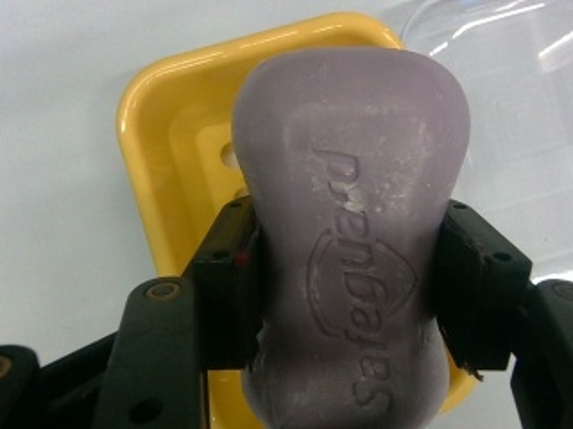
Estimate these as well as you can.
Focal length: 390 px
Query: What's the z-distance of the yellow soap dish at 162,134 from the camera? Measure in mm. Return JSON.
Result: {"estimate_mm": 131}
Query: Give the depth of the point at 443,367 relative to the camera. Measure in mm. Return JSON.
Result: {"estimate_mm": 81}
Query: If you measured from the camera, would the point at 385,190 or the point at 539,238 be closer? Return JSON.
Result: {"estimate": "point at 385,190"}
